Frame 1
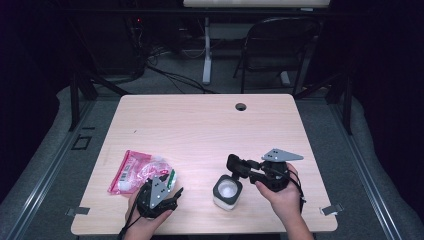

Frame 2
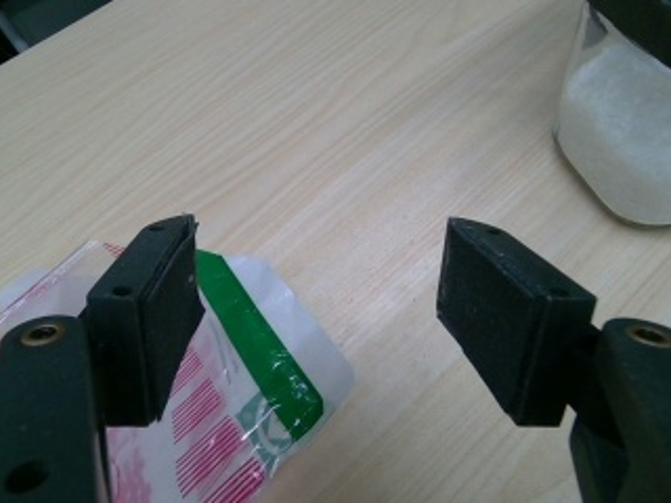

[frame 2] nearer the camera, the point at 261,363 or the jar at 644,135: The point at 261,363
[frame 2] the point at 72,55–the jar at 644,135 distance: 43 centimeters
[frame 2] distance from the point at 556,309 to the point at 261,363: 7 centimeters
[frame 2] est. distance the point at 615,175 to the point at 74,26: 49 centimeters
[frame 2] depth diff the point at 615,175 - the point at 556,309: 11 centimeters
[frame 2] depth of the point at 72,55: 39 centimeters
